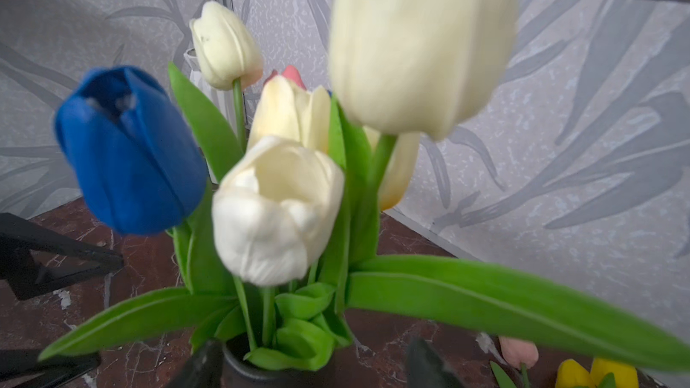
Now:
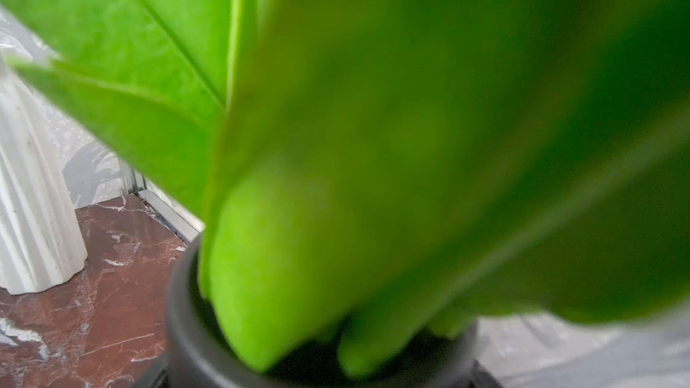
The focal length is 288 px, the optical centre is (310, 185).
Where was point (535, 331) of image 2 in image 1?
[497, 184]
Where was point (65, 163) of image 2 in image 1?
hidden
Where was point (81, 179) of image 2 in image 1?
hidden
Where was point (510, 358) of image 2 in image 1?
[486, 198]
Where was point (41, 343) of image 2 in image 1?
hidden
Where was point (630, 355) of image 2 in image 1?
[530, 188]
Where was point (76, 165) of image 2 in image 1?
hidden
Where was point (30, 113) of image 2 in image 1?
hidden
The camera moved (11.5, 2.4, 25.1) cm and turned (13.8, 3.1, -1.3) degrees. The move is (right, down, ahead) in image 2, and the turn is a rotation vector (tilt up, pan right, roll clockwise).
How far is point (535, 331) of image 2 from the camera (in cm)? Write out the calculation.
Match in image 1: (497, 184)
Lens distortion: small, but non-square pixels can throw off triangulation
Depth by eye ≈ 17.6 cm
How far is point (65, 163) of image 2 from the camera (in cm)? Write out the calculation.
Match in image 1: hidden, so can't triangulate
Depth by eye ≈ 52.0 cm
